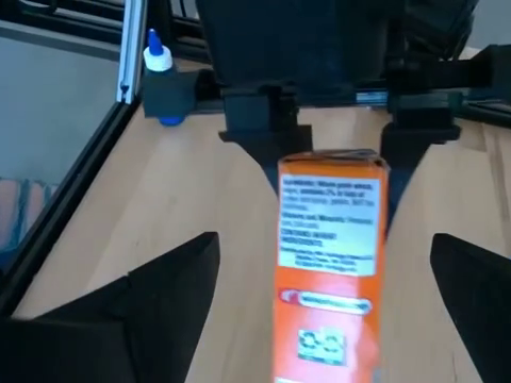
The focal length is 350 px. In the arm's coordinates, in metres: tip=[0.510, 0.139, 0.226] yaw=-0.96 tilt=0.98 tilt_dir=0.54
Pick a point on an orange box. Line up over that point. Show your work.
Orange box: pixel (334, 180)
Spot straight below the gripper: (318, 274)
Gap right in the image ≈ 0.004 m
Gap up in the image ≈ 0.028 m
Image right, in the arm's axes = (cos(yaw), sin(yaw)) = (cos(-0.96), sin(-0.96)) = (0.574, -0.819)
Image up, in the arm's axes = (-sin(yaw), cos(yaw)) = (0.819, 0.574)
Move = gap right · image right + gap up · image up = 0.004 · (0.574, -0.819) + 0.028 · (0.819, 0.574) = (0.025, 0.013) m
New position = tip + move = (0.510, 0.139) + (0.025, 0.013) = (0.535, 0.152) m
Length of the move = √(0.025² + 0.013²) = 0.028 m
Already lined up (within 0.02 m)? 0.028 ≥ 0.02, so no
